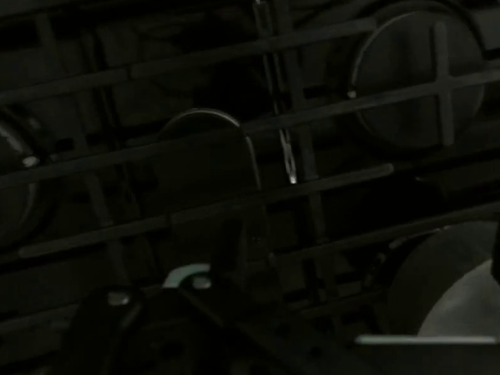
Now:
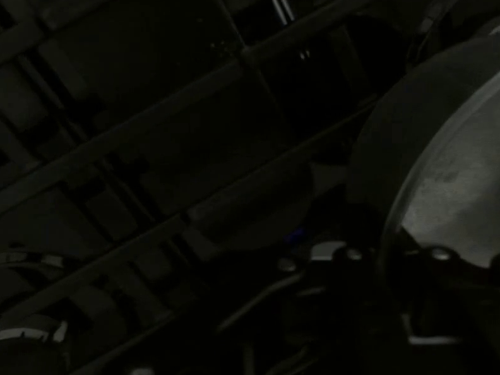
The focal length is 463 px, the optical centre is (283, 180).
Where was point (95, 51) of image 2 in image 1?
[187, 226]
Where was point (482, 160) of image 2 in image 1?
hidden
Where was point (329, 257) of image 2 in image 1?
on the gripper
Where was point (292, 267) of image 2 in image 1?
on the gripper
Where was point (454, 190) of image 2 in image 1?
hidden
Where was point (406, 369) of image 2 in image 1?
on the gripper
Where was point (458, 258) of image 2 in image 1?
on the gripper
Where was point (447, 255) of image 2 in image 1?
on the gripper
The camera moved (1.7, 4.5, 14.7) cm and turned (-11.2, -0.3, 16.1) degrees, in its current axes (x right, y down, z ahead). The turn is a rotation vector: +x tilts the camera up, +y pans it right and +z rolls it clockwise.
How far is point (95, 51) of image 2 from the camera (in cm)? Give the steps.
Same point in image 1: (187, 226)
Lens distortion: small
With the camera's turn undone = (187, 226) rotated by (11.2, 0.3, -16.1) degrees = (194, 161)
Parallax in y = 161 - 51 = 110 px
Pixels from centre = 161 - 180 = -19 px
Depth = (focal length * move down - pixels from centre * move ahead) / parallax = (463 * 4.5 - (-19) * 14.7) / 110 = (2083.5 - (-279.3)) / 110 = 2362.8 / 110 = 21.5 cm
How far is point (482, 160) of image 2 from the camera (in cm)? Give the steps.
Same point in image 1: hidden, so can't triangulate
Estimated depth ≈ 21.5 cm
